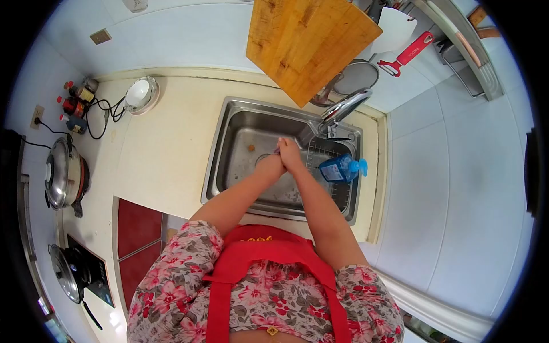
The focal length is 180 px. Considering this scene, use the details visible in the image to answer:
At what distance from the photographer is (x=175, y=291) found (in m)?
0.16

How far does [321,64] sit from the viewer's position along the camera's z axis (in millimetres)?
275

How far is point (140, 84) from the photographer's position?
54.4 cm

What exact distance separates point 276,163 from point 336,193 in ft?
1.38

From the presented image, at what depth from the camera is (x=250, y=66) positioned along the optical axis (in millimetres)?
592

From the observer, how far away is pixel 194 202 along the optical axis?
603 millimetres

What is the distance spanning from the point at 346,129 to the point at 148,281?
81.8 cm

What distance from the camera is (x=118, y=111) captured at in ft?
1.82

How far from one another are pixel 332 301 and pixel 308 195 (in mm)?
270

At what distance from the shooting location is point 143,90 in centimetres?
55.8

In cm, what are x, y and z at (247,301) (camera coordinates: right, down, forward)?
(-2.8, 16.2, 17.8)

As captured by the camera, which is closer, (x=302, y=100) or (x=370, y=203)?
(x=302, y=100)

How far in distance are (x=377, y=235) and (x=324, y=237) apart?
44.2 cm

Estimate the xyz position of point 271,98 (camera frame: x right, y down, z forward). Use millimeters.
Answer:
(8, -310, 686)

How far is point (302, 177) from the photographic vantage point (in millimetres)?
449

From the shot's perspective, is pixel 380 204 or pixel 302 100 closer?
pixel 302 100

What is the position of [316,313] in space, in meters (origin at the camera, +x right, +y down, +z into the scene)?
(0.062, 0.183, 0.170)

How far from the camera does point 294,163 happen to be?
477mm

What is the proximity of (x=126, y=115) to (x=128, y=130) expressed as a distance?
0.08 m

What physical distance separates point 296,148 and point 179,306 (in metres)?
0.46
